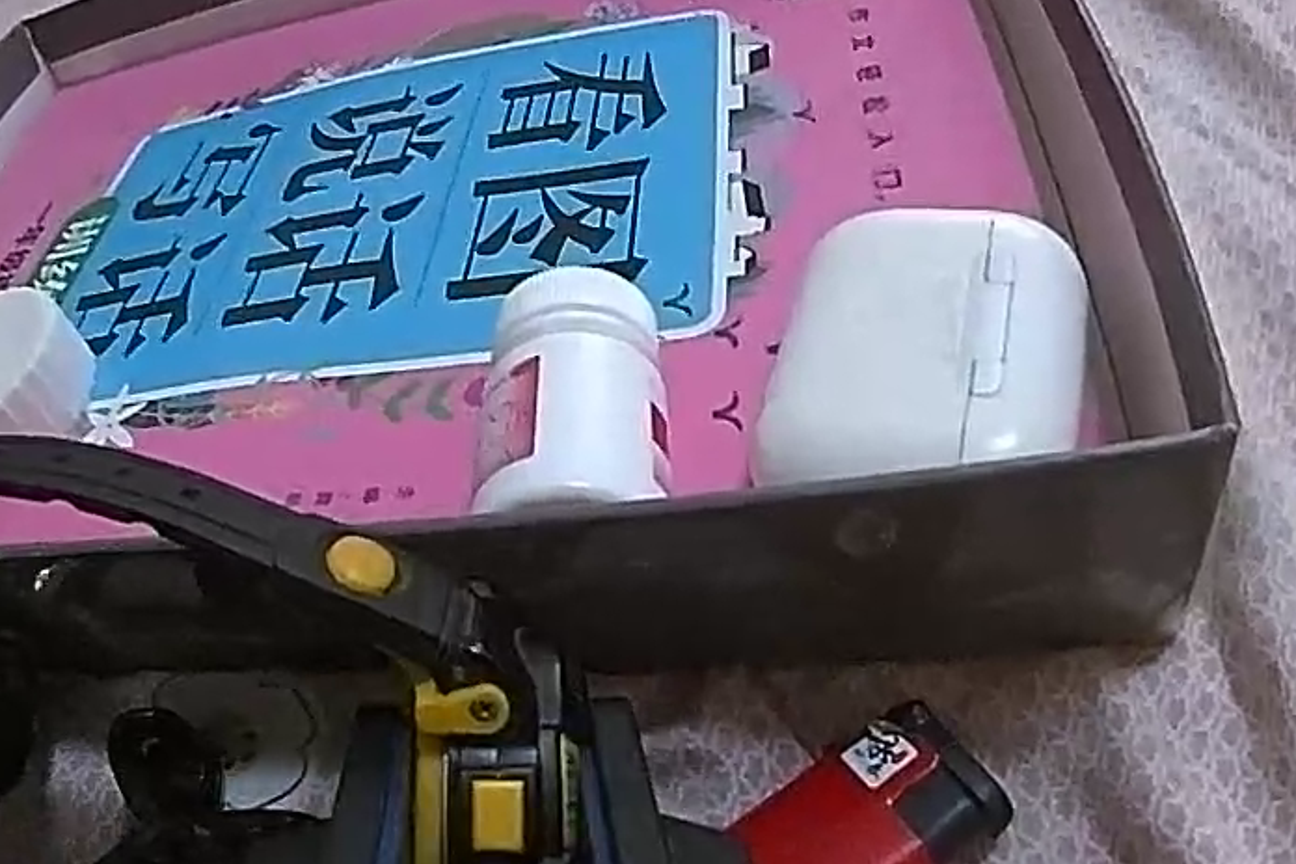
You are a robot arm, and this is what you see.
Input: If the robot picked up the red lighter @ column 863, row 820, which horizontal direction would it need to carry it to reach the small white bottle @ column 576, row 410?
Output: left
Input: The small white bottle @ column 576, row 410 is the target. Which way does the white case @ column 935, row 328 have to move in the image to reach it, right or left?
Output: left
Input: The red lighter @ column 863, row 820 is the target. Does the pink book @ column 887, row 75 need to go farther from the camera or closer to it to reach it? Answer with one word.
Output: closer
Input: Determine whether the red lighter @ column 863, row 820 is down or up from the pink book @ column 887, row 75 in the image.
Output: down
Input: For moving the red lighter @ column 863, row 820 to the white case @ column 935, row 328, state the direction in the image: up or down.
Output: up
